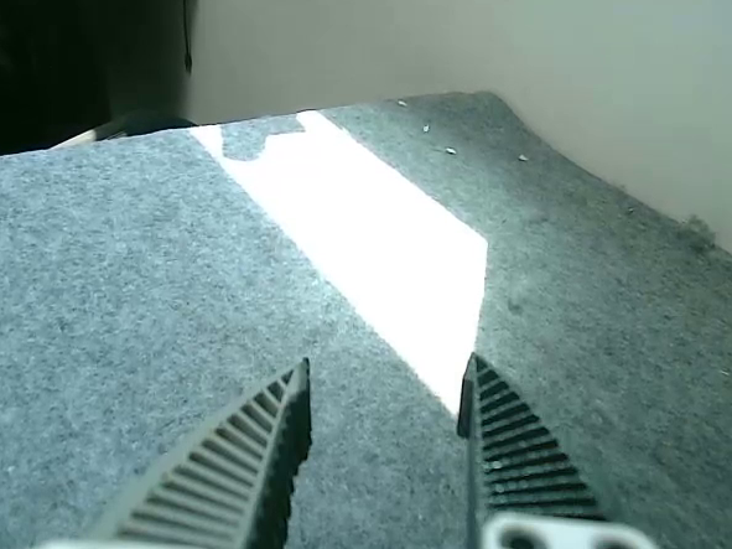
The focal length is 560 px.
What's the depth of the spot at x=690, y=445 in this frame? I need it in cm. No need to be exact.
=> 28 cm
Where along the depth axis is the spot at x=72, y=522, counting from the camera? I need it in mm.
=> 203 mm
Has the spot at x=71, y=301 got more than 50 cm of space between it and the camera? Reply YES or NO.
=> NO
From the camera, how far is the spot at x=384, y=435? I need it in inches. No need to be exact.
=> 10 in
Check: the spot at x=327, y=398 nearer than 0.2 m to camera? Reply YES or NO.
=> NO
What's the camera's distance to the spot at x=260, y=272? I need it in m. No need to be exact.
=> 0.33 m
